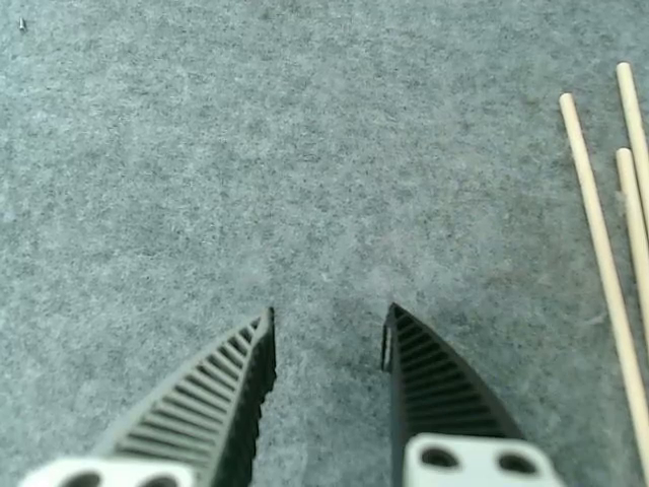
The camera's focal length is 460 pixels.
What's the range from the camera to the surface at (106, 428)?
17.5 centimetres
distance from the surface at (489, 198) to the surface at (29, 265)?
20.5 centimetres
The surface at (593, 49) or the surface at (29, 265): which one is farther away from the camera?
the surface at (593, 49)
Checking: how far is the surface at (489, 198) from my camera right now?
20.5 centimetres
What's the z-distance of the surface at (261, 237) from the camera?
20.2 centimetres
